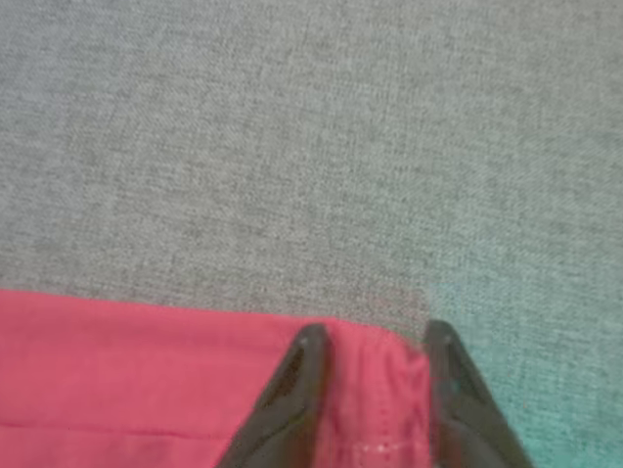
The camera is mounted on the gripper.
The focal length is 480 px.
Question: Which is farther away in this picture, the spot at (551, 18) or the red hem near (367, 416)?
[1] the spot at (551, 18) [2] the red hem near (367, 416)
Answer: [1] the spot at (551, 18)

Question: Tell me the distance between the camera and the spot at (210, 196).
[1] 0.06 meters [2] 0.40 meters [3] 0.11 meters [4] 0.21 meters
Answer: [3] 0.11 meters

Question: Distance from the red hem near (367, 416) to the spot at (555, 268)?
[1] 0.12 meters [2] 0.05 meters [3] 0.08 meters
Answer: [2] 0.05 meters

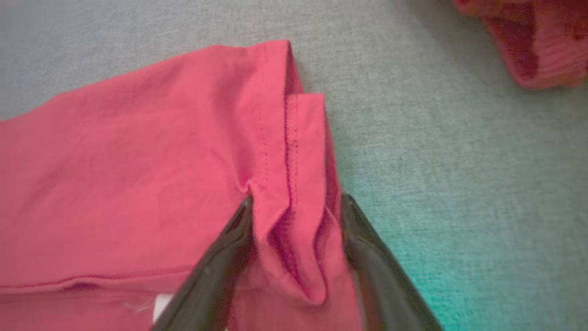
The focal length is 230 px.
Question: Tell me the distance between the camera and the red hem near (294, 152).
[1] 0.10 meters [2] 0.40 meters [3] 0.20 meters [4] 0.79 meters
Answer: [1] 0.10 meters

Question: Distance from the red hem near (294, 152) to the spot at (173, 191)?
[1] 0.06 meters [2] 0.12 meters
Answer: [1] 0.06 meters

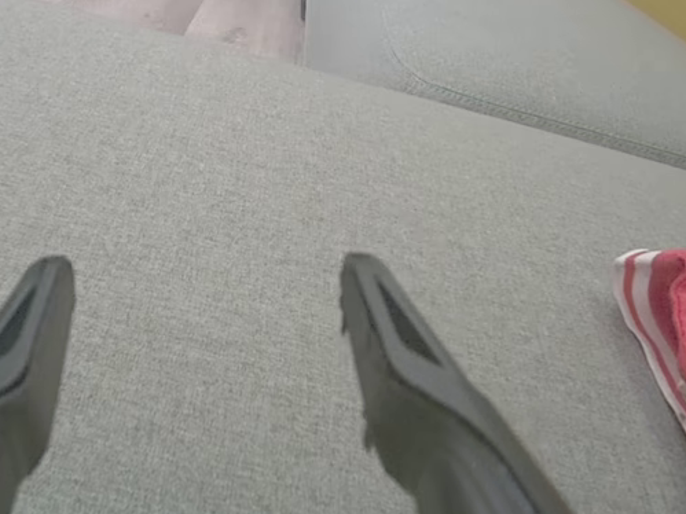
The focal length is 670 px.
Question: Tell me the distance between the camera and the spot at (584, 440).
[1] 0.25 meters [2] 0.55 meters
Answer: [1] 0.25 meters

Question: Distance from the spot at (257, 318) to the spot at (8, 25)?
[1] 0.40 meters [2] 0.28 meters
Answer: [2] 0.28 meters

